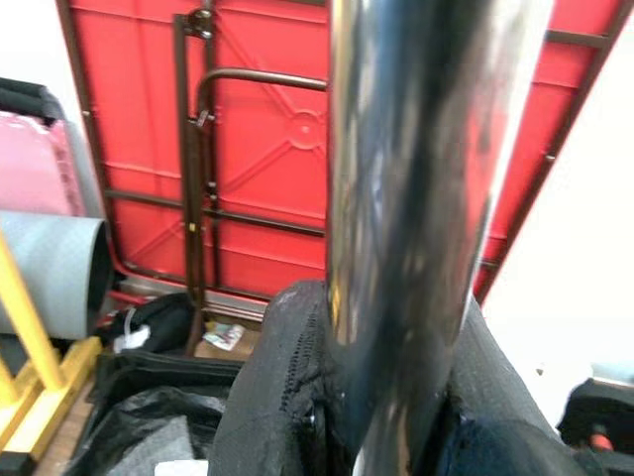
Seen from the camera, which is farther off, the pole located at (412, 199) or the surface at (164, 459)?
the surface at (164, 459)
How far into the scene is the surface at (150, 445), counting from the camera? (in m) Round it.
0.57m
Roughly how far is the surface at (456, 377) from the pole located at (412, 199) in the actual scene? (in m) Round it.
0.03m
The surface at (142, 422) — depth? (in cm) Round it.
64cm
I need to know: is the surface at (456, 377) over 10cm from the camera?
no
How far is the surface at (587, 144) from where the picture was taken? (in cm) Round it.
72cm
